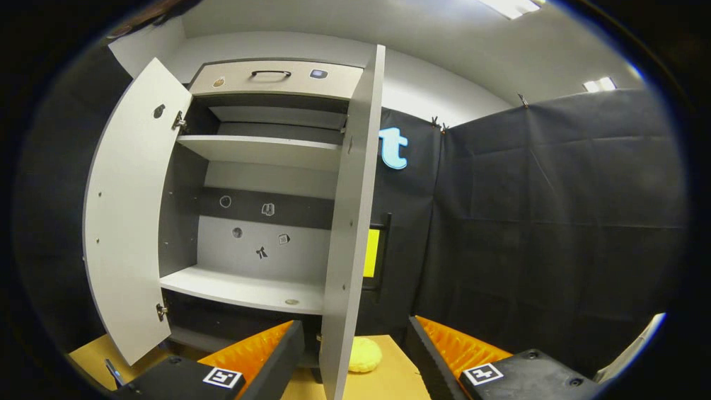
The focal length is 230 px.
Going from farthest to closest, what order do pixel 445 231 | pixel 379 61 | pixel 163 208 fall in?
pixel 445 231 > pixel 163 208 > pixel 379 61

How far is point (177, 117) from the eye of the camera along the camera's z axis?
412mm

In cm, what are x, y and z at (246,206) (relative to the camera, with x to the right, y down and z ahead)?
(-38.2, 1.9, 73.1)

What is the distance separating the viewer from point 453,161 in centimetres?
120.1

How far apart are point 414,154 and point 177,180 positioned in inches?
45.95

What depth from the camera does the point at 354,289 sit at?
256 millimetres

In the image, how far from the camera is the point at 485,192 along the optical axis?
94.6cm

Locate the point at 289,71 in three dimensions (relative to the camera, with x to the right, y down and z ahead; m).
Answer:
(-0.175, -0.404, 0.511)

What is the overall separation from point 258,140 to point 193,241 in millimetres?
479

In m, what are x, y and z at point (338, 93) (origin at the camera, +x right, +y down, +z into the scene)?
(-0.043, -0.320, 0.539)

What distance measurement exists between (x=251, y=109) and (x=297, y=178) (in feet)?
1.07

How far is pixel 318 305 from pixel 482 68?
10.556 feet

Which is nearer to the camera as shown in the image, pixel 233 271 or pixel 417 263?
pixel 233 271

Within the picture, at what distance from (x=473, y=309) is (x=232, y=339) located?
97.9cm

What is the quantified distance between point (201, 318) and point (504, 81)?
384.0 centimetres

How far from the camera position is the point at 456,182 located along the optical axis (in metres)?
1.14

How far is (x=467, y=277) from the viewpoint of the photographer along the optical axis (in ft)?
2.96

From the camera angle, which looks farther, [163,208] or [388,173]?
[388,173]

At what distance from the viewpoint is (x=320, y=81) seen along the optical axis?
53.5cm

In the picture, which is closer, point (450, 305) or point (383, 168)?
point (450, 305)

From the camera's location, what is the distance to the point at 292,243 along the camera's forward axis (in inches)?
29.97

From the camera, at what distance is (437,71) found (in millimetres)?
1877

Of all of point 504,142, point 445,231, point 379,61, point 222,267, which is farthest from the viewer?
point 445,231
